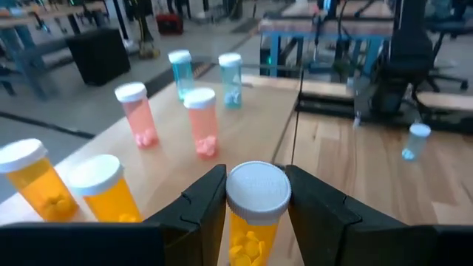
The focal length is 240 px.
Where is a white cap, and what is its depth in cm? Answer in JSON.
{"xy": [259, 185], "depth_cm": 9.7}
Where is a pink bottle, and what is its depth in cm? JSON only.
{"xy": [130, 92], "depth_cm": 21.8}
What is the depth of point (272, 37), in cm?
150.6
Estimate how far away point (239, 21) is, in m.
5.297
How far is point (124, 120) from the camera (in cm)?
29.3
